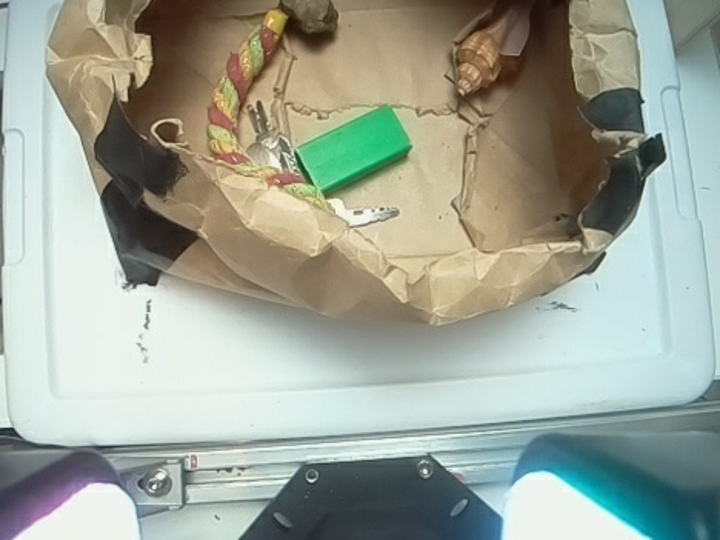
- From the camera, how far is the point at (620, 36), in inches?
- I'd say 8.2 in.
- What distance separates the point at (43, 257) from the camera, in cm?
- About 27.4 cm from the camera.
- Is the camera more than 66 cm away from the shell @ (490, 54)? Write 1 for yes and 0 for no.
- 0
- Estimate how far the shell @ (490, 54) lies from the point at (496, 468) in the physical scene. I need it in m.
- ~0.228 m
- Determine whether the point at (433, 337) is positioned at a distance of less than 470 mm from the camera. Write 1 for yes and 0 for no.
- 1
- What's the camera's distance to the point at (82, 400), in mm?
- Around 264 mm.
